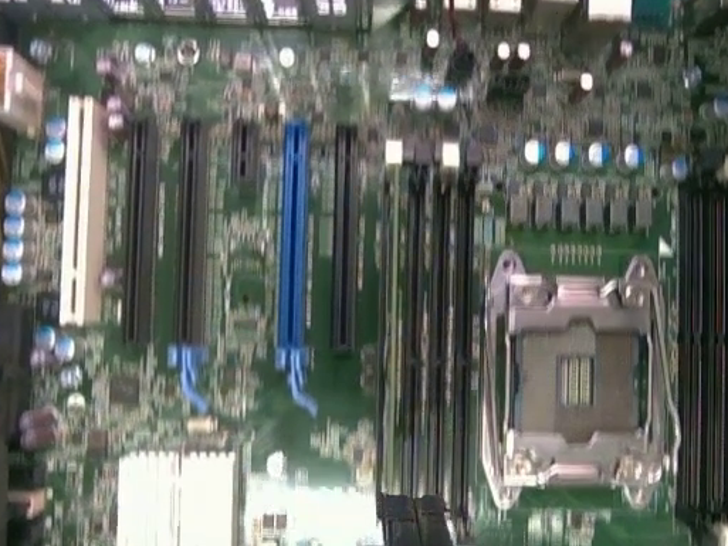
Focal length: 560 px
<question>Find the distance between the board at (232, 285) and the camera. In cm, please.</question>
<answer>Looks like 22.9 cm.</answer>
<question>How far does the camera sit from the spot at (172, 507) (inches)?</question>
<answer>I'd estimate 8.4 in.</answer>
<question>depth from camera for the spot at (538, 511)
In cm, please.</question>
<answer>About 22.0 cm.</answer>
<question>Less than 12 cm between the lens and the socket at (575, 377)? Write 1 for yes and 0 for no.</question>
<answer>0</answer>
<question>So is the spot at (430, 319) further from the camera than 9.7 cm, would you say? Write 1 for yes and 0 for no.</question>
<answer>1</answer>
